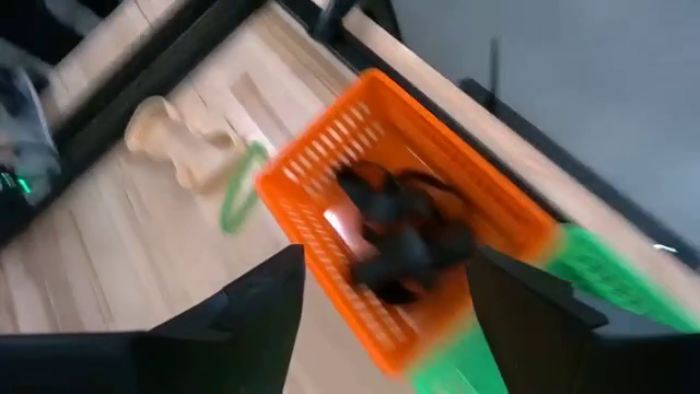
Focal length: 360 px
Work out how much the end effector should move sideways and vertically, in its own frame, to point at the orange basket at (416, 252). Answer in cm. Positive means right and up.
2.5, -5.2
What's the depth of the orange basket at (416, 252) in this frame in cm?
21.8
